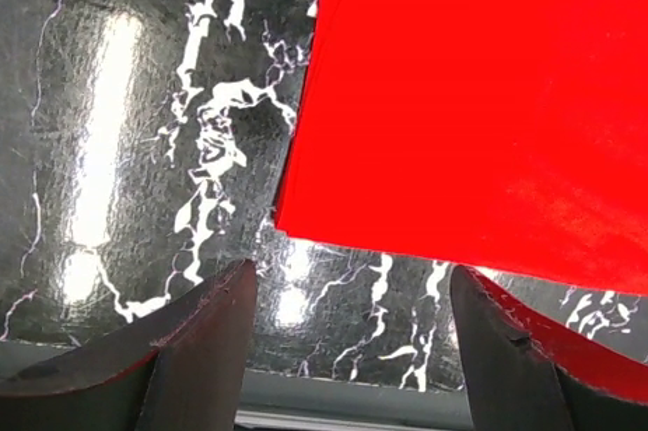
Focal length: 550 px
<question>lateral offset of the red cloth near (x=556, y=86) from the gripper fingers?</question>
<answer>4.3 in to the right.</answer>
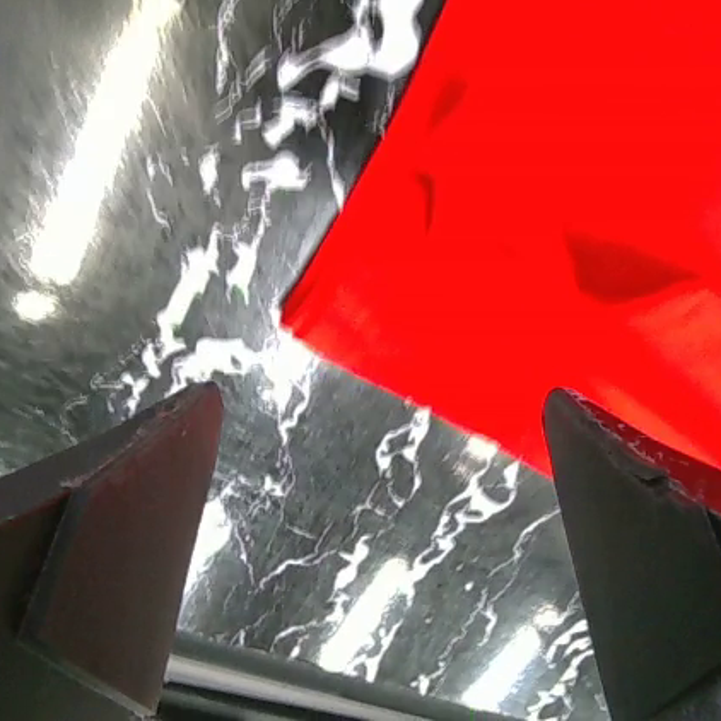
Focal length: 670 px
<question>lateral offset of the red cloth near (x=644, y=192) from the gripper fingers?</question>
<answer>4.0 in to the right.</answer>
